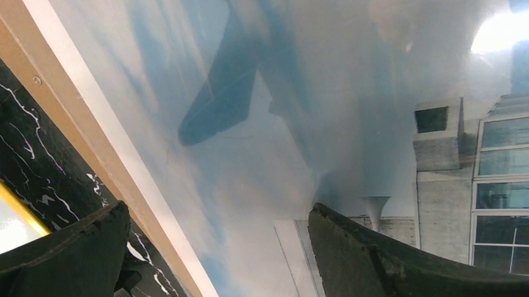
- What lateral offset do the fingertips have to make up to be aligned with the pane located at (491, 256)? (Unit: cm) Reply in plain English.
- Measured sideways from the fingers, the position of the pane located at (491, 256) is 11 centimeters to the right.
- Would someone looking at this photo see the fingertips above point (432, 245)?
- Yes.
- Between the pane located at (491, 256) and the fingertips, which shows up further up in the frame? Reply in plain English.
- In the frame, the fingertips appear further up.
